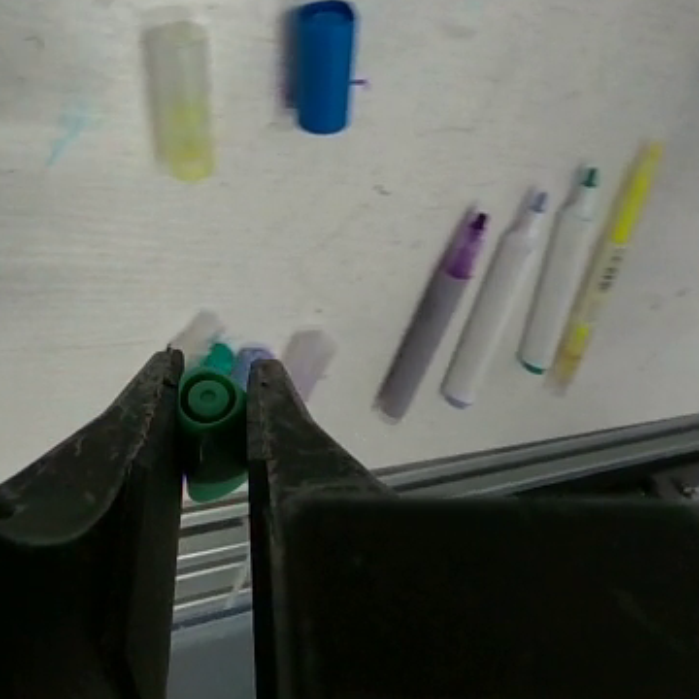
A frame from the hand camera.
Query: Check the length of the blue cap at (325,33).
A: 1.3in B: 5.9in C: 2.8in D: 0.6in
Result: A: 1.3in
Query: the blue cap at (325,33), width
(Unit: inches)
Result: 0.6in.
Query: Which of the two, the purple-tipped grey marker at (449,282) or the blue cap at (325,33), is further from the camera?
A: the blue cap B: the purple-tipped grey marker
Result: B: the purple-tipped grey marker
Query: What's the spatial distance between the purple-tipped grey marker at (449,282) and the blue cap at (325,33)?
A: 2.6in B: 5.0in
Result: B: 5.0in
